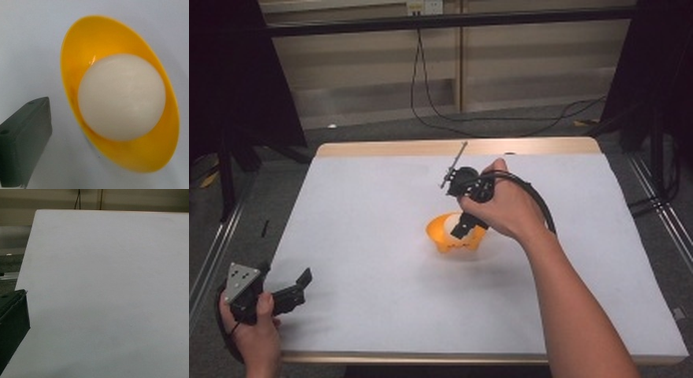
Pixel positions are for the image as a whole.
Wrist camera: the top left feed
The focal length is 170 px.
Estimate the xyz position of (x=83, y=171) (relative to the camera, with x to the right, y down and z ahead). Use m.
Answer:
(-0.011, 0.080, 0.179)

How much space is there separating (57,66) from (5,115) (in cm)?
7.6

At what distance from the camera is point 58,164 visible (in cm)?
18.2

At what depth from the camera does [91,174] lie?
178mm

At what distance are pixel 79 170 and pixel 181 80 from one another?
0.142m

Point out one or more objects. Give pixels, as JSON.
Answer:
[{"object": "orange bowl", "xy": [75, 50]}, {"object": "white ball", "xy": [121, 102]}]

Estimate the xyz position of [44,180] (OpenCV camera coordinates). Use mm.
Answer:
(-52, 90, 183)

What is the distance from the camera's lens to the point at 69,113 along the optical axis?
182 millimetres

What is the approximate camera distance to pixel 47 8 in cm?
18.8

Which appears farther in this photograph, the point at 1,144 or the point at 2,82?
the point at 2,82

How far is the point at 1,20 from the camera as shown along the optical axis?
0.193m

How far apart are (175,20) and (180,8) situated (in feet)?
0.047

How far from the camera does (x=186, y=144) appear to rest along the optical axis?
16.9cm

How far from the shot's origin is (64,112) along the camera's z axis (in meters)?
0.183

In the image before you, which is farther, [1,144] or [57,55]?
[57,55]

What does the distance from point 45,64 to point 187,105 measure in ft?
0.509

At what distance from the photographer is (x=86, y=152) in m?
0.179
